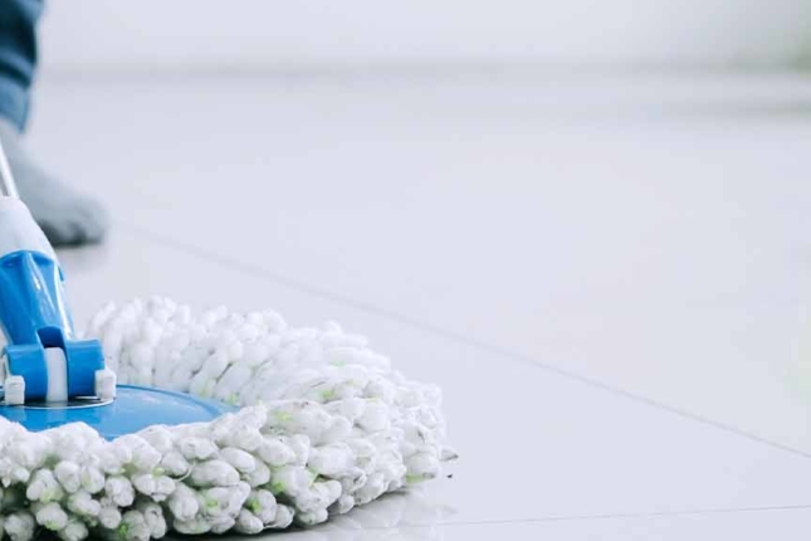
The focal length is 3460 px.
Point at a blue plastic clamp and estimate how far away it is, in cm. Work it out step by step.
Pixel: (39, 322)
Opposite edges: (5, 256), (73, 396)
Size in the image = sqrt((73 - 5)^2 + (396 - 256)^2) = 156 px
Real size: about 7.4 cm
Distance = focal length * real size / size in the image = 3460 * 7.4 / 156 = 164.1 cm
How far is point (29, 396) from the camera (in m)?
1.608
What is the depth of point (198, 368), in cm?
170.1
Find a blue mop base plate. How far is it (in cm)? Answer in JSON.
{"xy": [86, 412], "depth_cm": 158.6}
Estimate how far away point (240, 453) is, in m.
1.501
